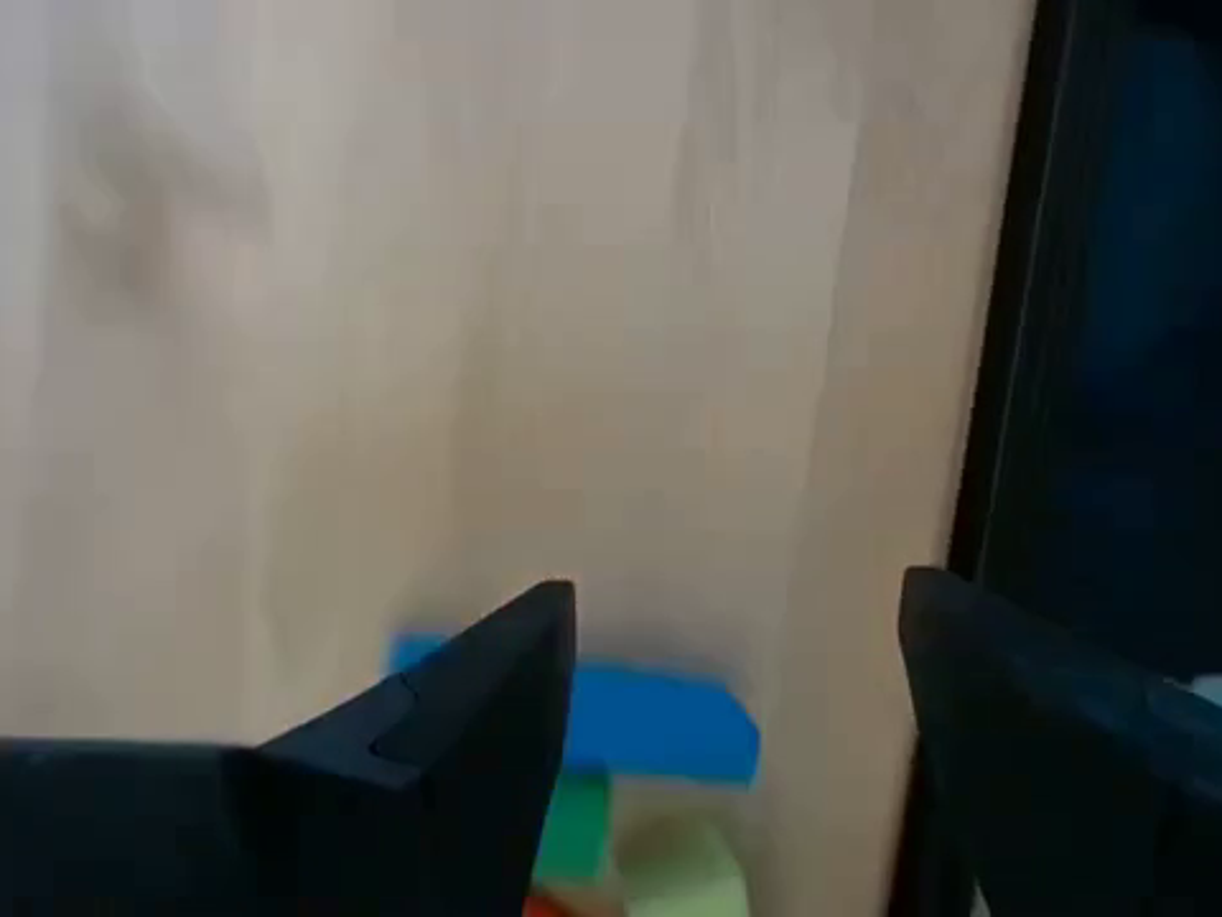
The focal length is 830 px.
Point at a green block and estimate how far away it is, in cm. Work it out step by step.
Location: (678, 862)
Endpoints: (619, 868), (739, 868)
Size in the image = 739 − 619 = 120 px
Real size ≈ 3.4 cm
Depth = focal length × real size ÷ size in the image = 830 × 3.4 ÷ 120 = 23.5 cm
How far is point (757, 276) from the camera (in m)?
0.222
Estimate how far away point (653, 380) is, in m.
0.219
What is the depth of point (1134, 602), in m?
0.265
